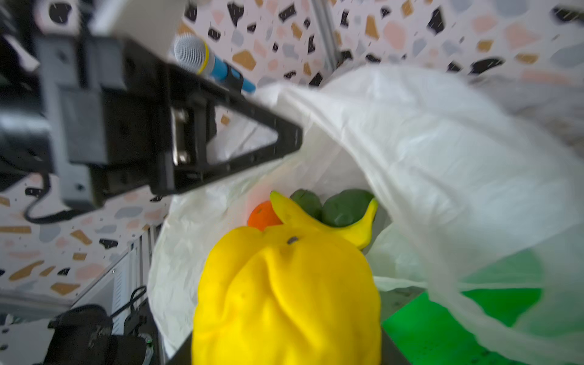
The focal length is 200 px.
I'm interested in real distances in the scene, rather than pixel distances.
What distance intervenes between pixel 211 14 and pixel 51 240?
0.616 metres

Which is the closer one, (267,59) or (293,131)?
(293,131)

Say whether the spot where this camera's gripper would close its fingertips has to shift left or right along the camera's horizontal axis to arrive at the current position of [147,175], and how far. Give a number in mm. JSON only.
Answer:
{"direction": "left", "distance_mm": 75}

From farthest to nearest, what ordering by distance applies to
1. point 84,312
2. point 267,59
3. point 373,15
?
point 267,59 → point 373,15 → point 84,312

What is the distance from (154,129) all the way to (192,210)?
0.058 meters

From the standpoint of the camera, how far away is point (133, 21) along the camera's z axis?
0.104 m

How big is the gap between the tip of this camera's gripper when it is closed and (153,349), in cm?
41.2

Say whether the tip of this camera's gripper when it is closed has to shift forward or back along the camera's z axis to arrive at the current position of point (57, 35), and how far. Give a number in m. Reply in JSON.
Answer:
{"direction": "back", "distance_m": 0.021}

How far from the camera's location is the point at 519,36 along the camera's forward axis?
0.320 metres

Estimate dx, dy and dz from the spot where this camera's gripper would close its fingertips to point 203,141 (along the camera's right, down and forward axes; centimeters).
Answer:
(-4.9, -7.2, 2.8)

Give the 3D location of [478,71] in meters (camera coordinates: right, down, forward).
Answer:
(0.367, -0.195, 0.391)

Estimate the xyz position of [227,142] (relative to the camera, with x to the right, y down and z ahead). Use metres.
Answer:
(-0.037, -0.022, 0.126)

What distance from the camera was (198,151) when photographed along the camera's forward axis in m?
0.119

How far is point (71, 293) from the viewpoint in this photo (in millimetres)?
549

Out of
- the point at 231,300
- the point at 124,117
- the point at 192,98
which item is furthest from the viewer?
the point at 192,98

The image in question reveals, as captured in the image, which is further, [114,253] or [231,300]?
[114,253]

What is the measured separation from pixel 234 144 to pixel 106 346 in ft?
1.226

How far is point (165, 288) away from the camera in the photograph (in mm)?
148

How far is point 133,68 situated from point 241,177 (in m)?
0.074

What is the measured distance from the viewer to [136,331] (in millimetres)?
383

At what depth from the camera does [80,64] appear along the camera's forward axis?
77 millimetres

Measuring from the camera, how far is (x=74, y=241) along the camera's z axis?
0.503m

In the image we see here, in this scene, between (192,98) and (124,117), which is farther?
(192,98)

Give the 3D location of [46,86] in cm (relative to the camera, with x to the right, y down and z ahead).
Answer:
(-9.0, -3.3, 7.6)

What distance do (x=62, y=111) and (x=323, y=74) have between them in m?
0.697

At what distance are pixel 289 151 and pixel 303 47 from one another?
0.586 metres

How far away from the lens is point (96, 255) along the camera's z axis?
0.544 metres
